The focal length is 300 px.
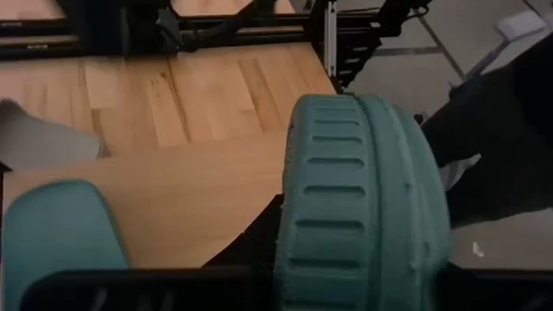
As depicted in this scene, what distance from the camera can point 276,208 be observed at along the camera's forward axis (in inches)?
3.60

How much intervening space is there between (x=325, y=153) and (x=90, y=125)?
0.528 metres

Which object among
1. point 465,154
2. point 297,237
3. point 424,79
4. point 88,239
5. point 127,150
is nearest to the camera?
point 297,237

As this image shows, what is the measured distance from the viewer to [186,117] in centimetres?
53.3

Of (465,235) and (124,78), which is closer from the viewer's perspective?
(124,78)

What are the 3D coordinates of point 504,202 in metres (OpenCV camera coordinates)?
(0.652, 0.134, 0.816)

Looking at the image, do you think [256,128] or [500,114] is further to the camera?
[500,114]

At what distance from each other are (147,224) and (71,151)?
0.730 ft

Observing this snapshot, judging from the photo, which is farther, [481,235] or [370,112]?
[481,235]

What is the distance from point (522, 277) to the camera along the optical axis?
1.33 inches

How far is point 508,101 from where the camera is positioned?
0.723 metres

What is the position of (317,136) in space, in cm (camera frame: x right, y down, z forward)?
(1.0, -0.4, 6.9)

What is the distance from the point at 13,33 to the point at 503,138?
3.518ft

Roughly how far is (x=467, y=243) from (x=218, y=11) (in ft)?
4.999

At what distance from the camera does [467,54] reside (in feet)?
6.861

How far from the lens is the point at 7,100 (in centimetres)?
41.1

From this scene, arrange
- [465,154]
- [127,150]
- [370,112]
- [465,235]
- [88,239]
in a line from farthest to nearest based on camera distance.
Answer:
[465,235] > [465,154] > [127,150] > [88,239] > [370,112]

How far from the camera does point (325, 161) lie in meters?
0.063

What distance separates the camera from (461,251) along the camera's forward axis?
139.1 cm

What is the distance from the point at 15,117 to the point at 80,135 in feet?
0.288

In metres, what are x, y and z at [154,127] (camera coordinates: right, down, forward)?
(-0.210, -0.048, 0.510)

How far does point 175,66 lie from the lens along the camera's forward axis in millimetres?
579

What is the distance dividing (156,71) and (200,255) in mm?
404
